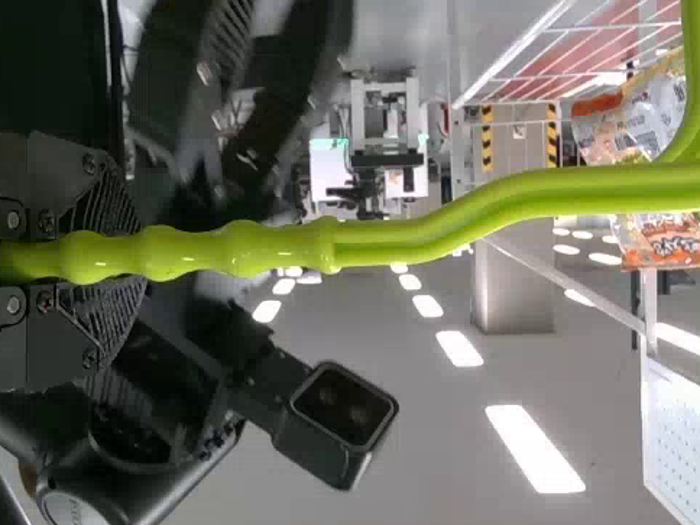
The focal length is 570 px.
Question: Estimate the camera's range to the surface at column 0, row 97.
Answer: Approximately 1.27 m

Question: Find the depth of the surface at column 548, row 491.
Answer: Approximately 2.70 m

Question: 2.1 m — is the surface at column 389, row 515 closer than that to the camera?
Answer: No

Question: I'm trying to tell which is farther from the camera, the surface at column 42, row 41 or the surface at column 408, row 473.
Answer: The surface at column 408, row 473

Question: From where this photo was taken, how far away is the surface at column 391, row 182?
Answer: Approximately 4.57 m

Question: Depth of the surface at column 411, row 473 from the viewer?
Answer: Approximately 2.89 m

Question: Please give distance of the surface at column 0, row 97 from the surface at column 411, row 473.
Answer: Approximately 2.44 m

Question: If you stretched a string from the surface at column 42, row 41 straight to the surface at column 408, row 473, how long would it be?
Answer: Approximately 2.48 m

